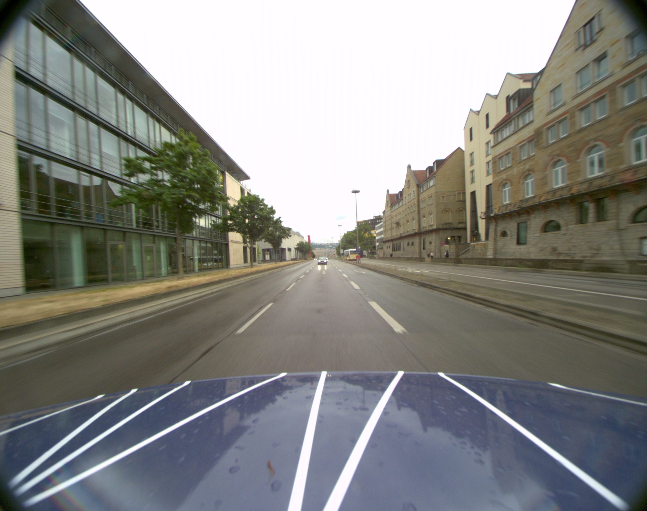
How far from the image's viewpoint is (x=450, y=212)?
42.2 m

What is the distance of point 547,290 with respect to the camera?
9.89 m

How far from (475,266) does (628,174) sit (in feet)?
40.6

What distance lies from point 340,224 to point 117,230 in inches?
2568

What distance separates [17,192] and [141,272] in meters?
8.91

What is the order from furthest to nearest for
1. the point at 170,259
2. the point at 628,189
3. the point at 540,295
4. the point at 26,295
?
1. the point at 170,259
2. the point at 628,189
3. the point at 26,295
4. the point at 540,295

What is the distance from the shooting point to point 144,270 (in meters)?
19.0

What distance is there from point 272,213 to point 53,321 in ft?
85.4

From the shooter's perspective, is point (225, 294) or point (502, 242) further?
point (502, 242)

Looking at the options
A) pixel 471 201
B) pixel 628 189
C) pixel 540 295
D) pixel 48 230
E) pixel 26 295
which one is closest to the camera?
pixel 540 295

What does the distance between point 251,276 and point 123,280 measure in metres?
11.6

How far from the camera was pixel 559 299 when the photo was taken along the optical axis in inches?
308

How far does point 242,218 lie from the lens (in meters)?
27.3

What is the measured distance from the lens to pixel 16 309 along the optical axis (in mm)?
6839

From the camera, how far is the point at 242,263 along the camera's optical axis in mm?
40058

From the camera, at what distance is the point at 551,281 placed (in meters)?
12.7

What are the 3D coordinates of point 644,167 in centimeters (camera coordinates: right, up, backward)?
(2008, 571, -1429)

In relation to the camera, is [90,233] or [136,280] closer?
[90,233]

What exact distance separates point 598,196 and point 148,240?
36874mm

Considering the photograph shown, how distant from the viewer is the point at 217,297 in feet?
32.2

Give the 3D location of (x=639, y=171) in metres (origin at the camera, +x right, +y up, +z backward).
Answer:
(20.12, 5.53, -14.51)

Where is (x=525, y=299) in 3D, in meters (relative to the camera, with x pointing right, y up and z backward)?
(6.18, -1.28, -7.02)

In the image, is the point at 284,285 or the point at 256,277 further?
the point at 256,277
